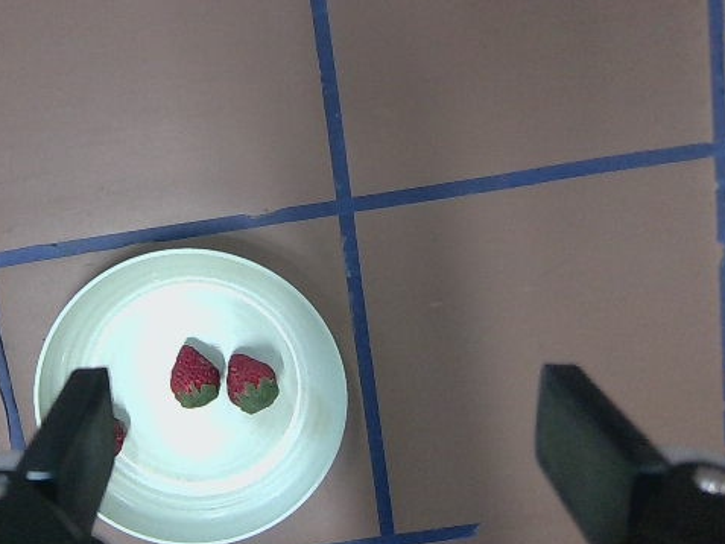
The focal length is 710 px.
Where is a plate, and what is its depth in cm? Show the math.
Location: (207, 476)
Opposite edges: (111, 268), (279, 521)
Size in pixels = √((279 - 111)² + (521 - 268)²) = 304 px
Physical size ≈ 21.2 cm
Depth = focal length × physical size / size in pixels = 710 × 21.2 / 304 = 49.5 cm
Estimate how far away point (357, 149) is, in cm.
49.9
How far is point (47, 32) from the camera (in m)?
0.490
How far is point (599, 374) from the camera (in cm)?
51.6
